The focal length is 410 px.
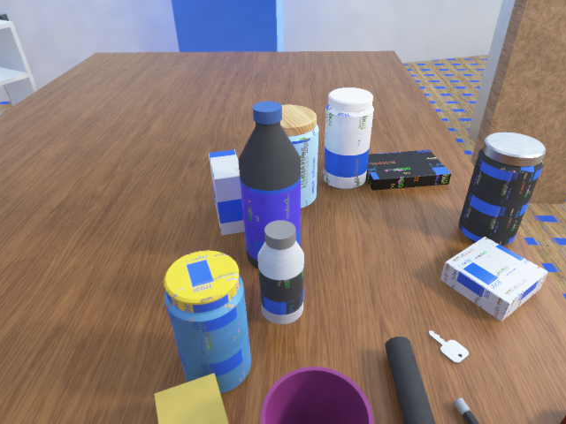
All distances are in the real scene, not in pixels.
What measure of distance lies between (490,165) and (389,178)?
7.10 inches

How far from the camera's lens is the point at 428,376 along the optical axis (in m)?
0.388

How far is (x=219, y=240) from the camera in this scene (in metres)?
0.560

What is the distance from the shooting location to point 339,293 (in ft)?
1.564

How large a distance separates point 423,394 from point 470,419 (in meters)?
0.044

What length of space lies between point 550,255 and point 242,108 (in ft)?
4.350

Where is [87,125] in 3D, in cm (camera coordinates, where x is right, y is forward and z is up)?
(-41.8, 88.5, 18.4)

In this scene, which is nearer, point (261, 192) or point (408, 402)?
point (408, 402)

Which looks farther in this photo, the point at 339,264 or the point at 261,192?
the point at 339,264

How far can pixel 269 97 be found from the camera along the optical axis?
1.006 metres

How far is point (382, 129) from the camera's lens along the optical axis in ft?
2.770

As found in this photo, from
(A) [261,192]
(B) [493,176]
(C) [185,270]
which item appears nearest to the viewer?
(C) [185,270]

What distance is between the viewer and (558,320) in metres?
0.439

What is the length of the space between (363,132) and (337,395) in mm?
397

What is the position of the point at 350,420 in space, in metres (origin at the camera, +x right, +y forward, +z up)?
(0.049, 0.299, -0.151)

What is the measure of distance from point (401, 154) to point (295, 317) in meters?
0.392

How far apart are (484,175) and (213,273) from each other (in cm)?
35.3

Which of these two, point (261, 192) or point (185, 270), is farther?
point (261, 192)

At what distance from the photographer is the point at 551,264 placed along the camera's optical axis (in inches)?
59.69

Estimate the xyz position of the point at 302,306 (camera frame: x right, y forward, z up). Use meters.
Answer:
(0.022, 0.451, -0.103)

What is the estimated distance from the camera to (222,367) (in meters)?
0.352

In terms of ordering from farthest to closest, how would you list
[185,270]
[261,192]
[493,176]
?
1. [493,176]
2. [261,192]
3. [185,270]

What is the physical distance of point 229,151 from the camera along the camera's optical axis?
0.577 metres
